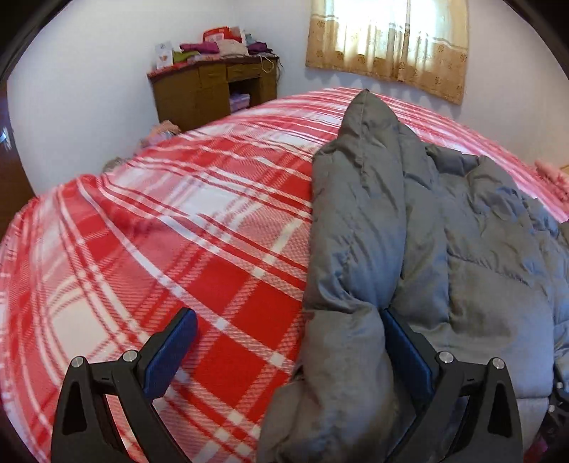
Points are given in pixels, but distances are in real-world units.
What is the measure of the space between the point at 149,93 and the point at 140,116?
21.4 cm

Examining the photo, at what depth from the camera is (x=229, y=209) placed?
16.5cm

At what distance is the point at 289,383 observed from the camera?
0.083m

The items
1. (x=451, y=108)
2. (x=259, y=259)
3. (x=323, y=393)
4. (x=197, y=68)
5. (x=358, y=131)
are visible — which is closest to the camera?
(x=323, y=393)

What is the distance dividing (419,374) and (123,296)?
0.528 ft

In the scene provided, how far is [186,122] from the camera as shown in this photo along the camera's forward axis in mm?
1335

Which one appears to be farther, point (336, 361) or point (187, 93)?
point (187, 93)

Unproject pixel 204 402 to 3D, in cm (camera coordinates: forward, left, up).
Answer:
(7.6, 3.8, -7.0)

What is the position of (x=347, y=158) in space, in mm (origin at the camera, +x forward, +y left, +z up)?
(148, -43, 65)

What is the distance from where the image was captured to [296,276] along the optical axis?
0.126 meters

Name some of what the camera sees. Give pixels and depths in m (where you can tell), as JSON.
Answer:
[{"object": "bed", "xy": [149, 242], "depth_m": 0.140}, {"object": "curtained window", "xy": [388, 39]}, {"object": "wooden desk", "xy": [210, 89], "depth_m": 1.195}]

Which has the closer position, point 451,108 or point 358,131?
point 358,131

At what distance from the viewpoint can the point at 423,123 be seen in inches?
18.47

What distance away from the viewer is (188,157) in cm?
23.8

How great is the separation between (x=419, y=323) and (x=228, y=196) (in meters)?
0.167

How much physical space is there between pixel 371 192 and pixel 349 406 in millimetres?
114

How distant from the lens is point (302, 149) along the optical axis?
0.248m

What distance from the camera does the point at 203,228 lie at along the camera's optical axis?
5.94 inches
